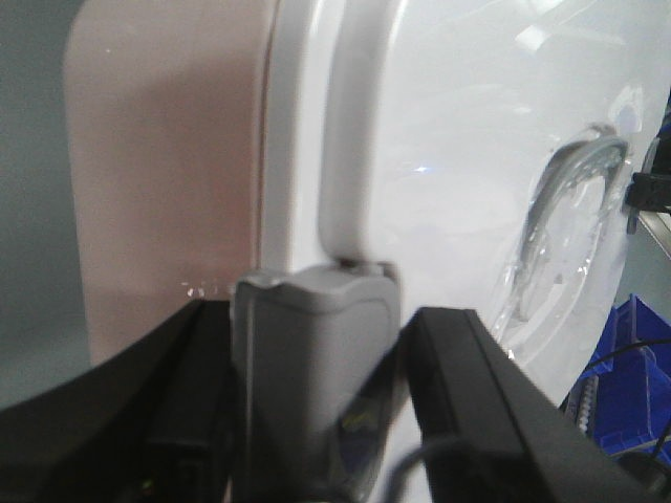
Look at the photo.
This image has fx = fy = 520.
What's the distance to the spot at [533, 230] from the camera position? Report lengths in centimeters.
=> 18.7 centimeters
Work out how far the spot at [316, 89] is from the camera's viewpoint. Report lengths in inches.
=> 3.6 inches
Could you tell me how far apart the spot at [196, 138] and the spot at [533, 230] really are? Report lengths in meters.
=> 0.134 meters
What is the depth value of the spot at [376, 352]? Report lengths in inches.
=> 4.0 inches
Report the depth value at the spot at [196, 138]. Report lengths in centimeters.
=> 10.1 centimeters
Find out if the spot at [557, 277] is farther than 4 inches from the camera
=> yes
